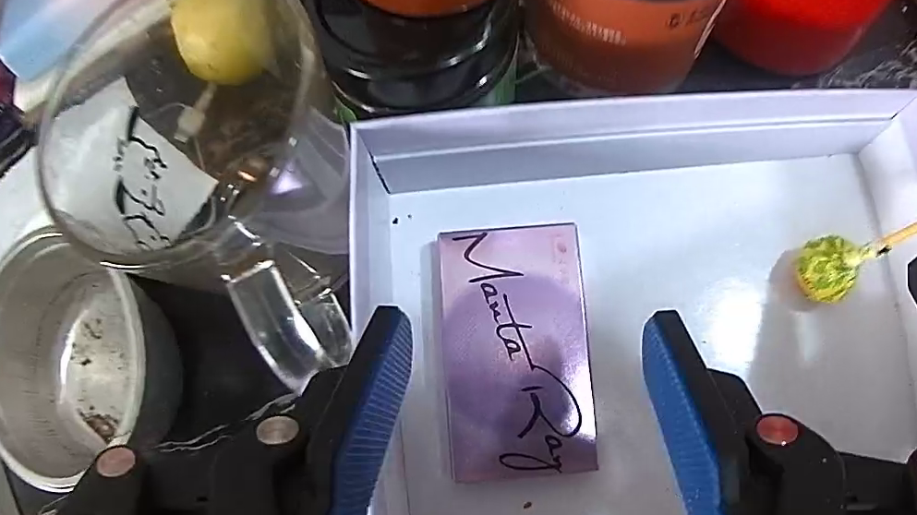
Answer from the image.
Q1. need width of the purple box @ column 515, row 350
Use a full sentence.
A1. For the purple box @ column 515, row 350, the width is 49 millimetres.

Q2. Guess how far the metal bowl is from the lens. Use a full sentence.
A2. In this image, the depth of the metal bowl is roughly 183 millimetres.

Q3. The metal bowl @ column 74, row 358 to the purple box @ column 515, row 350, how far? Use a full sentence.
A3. The distance of the metal bowl @ column 74, row 358 from the purple box @ column 515, row 350 is about 197 millimetres.

